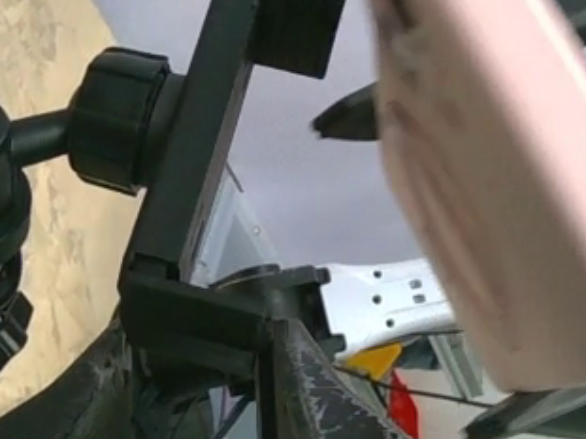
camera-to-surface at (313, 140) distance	82.9 cm.
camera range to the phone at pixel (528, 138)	9.2 cm.
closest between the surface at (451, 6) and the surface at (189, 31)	The surface at (451, 6).
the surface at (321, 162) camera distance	84.5 cm.
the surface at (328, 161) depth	84.2 cm.
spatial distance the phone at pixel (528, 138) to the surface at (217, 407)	58.3 cm.
